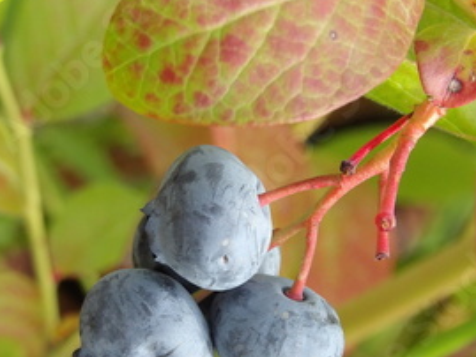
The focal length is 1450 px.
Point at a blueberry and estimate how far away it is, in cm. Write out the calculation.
Position in the image: (209, 220)
Edge pixels: (199, 145), (220, 288)
Span in the image = sqrt((220 - 199)^2 + (288 - 145)^2) = 145 px
True span ≈ 1.0 cm
Distance = focal length * true span / span in the image = 1450 * 1.0 / 145 = 10.0 cm
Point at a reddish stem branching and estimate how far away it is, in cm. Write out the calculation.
Position in the image: (351, 181)
Edge pixels: (287, 294), (437, 106)
Span in the image = sqrt((437 - 287)^2 + (294 - 106)^2) = 241 px
True span ≈ 1.7 cm
Distance = focal length * true span / span in the image = 1450 * 1.7 / 241 = 10.2 cm
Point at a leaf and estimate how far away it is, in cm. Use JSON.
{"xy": [268, 7], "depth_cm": 9.3}
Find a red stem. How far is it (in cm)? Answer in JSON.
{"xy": [298, 188], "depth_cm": 10.0}
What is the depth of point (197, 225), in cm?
10.0
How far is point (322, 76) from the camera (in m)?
0.094
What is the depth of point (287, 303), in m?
0.105
